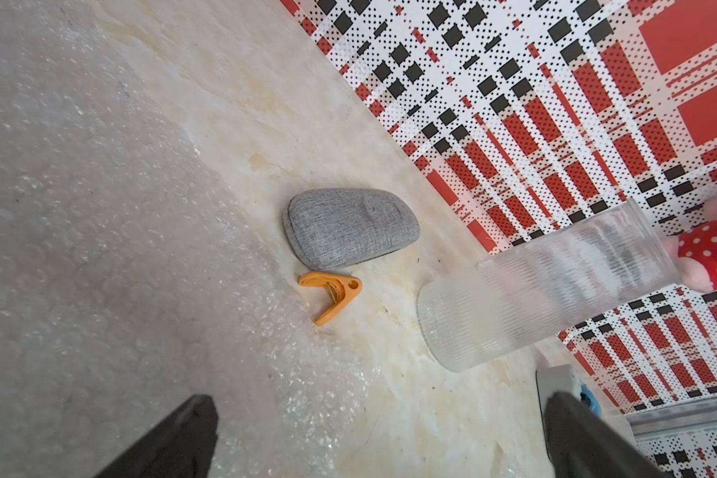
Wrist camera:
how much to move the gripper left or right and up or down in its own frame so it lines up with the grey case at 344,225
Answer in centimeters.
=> left 2.5 / down 3.4
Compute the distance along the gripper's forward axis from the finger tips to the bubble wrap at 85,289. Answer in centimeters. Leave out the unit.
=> 6.2
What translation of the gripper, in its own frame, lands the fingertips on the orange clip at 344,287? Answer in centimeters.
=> left 2.5 / down 7.4 / forward 14.8
